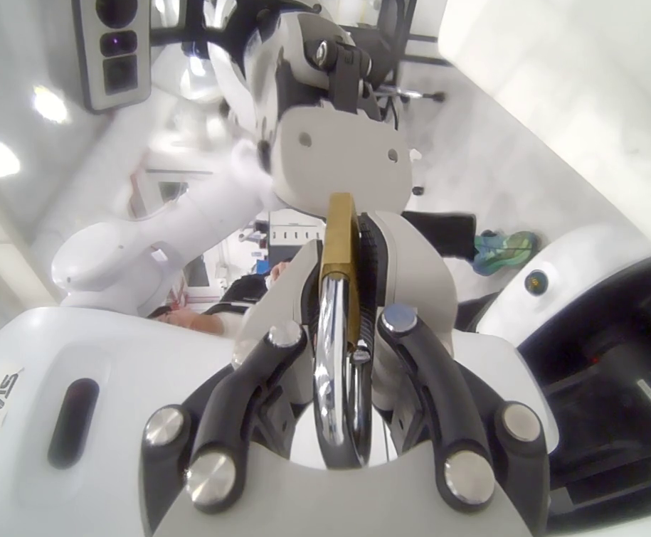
The camera sees the point at column 642, row 272 at a depth of 46.8 cm.
From the lens, the shackle at column 334, row 342 is about 8.6 cm away.
The z-distance from the camera to the point at column 285, row 390 is 8.1 cm.
The real-world distance between the point at column 285, row 390 and the point at column 617, row 166 is approximately 28.4 cm.
Measured from the camera, the point at column 617, row 166 is 22.3 cm away.
